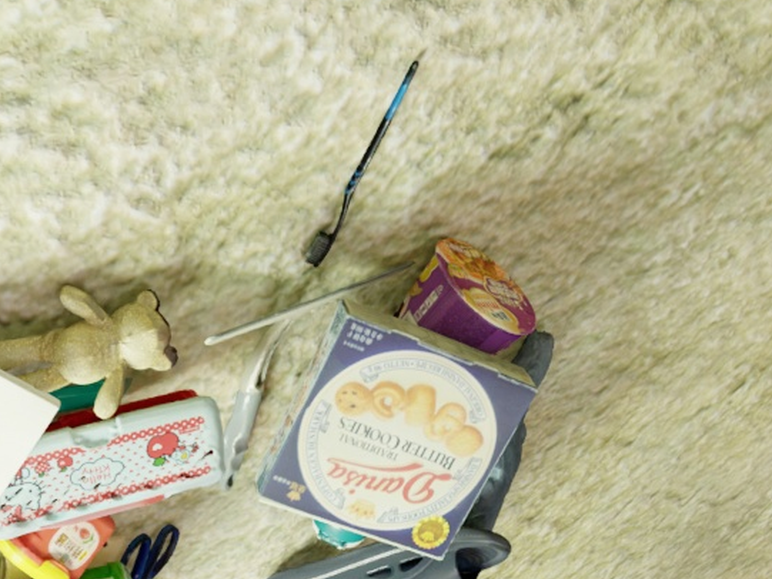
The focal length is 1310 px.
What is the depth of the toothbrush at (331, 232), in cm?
103.4
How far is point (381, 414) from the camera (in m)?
1.08
